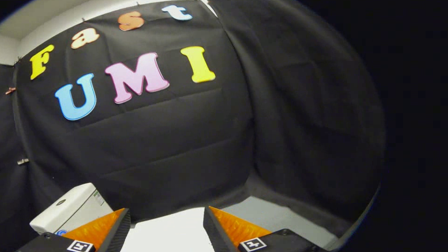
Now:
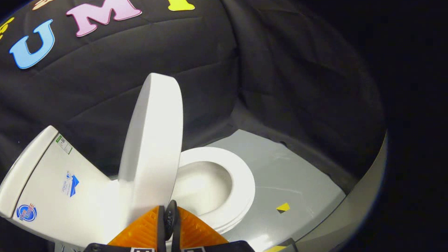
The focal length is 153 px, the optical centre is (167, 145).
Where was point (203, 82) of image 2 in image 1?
[219, 156]
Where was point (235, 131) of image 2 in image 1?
[247, 197]
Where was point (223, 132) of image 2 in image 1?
[235, 198]
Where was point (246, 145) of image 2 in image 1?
[254, 209]
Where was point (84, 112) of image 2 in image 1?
[115, 172]
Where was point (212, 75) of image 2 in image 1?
[228, 148]
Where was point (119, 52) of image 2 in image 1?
[149, 126]
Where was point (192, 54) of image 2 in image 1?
[211, 130]
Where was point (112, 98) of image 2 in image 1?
[140, 165]
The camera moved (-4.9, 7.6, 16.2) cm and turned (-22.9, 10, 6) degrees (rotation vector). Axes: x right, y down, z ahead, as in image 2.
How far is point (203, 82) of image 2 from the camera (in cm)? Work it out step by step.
Match in image 1: (219, 156)
Lens distortion: too large to triangulate
Depth by eye ≈ 80.8 cm
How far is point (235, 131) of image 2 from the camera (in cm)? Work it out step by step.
Match in image 1: (247, 197)
Lens distortion: too large to triangulate
Depth by eye ≈ 102.1 cm
